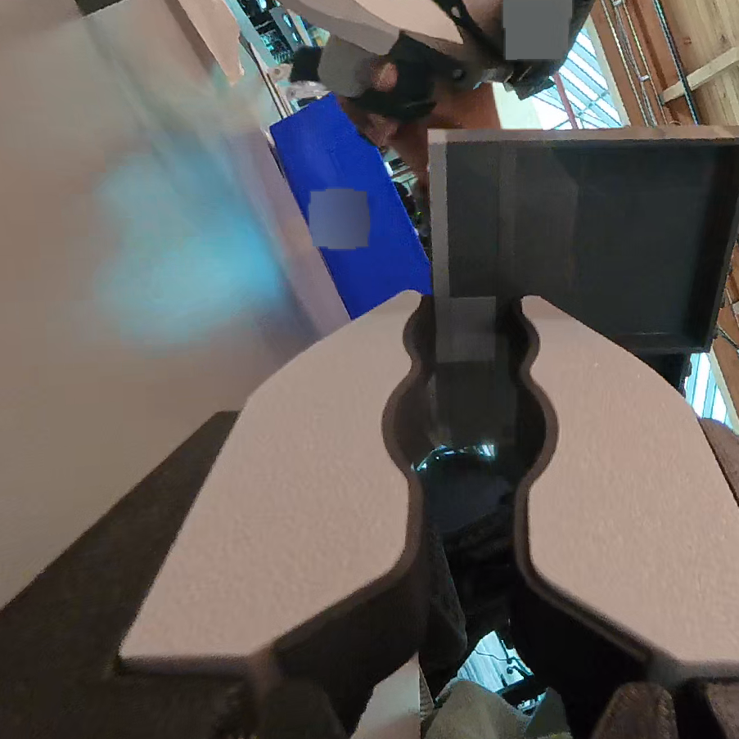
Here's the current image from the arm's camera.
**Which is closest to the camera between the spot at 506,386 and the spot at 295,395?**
the spot at 295,395

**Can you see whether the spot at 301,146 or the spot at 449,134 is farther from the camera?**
the spot at 301,146

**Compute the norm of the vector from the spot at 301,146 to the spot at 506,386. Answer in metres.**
0.660 m

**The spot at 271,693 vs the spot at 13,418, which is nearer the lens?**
the spot at 271,693

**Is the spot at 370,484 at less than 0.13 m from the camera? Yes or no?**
yes

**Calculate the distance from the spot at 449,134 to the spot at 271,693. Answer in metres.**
0.094 m

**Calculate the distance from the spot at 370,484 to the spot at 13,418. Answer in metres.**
0.084 m

